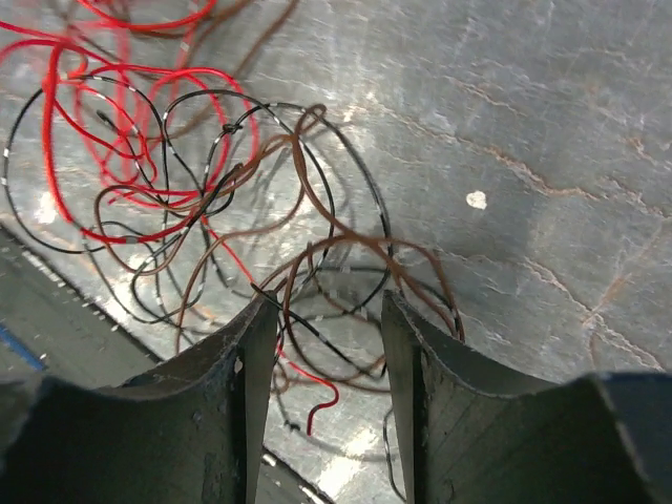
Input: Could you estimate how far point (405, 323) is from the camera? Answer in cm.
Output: 11.0 cm
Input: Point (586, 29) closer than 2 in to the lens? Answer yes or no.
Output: no
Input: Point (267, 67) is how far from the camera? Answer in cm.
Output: 15.9 cm
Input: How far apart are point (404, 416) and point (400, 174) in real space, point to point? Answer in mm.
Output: 84 mm
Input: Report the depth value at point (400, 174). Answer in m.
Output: 0.150 m
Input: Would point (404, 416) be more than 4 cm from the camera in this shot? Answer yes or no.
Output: yes
